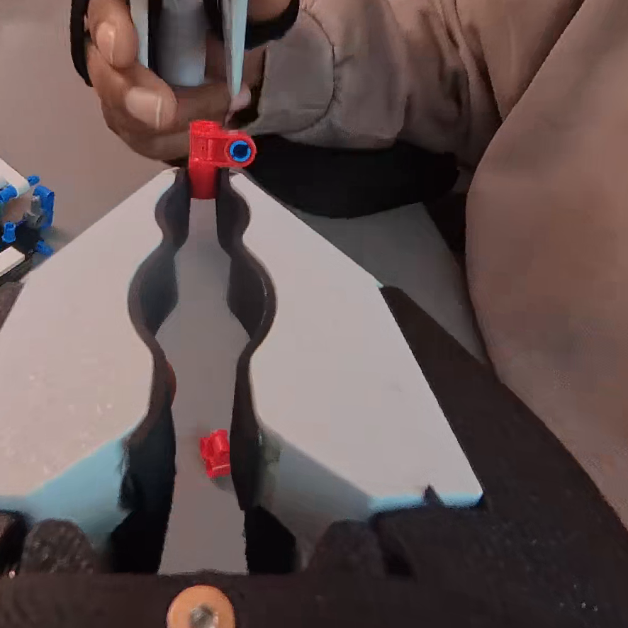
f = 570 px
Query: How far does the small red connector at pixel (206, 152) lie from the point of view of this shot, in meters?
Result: In camera coordinates, the small red connector at pixel (206, 152) has a depth of 0.126 m.
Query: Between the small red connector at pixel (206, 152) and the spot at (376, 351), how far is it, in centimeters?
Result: The spot at (376, 351) and the small red connector at pixel (206, 152) sit about 6.6 cm from each other.
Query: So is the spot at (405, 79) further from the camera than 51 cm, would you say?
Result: no
